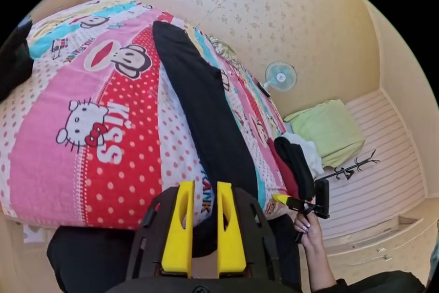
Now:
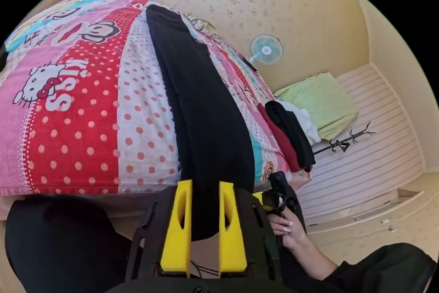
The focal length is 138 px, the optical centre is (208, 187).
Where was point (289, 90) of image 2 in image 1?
[299, 116]
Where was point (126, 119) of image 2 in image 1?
[167, 175]
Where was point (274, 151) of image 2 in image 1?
[278, 189]
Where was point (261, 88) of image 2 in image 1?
[272, 116]
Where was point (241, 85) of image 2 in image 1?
[254, 119]
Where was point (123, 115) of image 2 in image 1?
[165, 170]
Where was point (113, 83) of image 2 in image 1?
[155, 138]
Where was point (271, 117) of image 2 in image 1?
[279, 152]
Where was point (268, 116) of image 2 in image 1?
[276, 151]
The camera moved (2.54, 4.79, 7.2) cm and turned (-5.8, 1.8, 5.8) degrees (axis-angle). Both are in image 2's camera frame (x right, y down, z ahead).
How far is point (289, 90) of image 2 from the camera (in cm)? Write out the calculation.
In image 1: (299, 116)
Lens distortion: too large to triangulate
Depth by eye ~ 166.5 cm
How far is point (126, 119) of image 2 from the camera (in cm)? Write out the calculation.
In image 1: (167, 175)
Lens distortion: too large to triangulate
Depth by eye ~ 13.8 cm
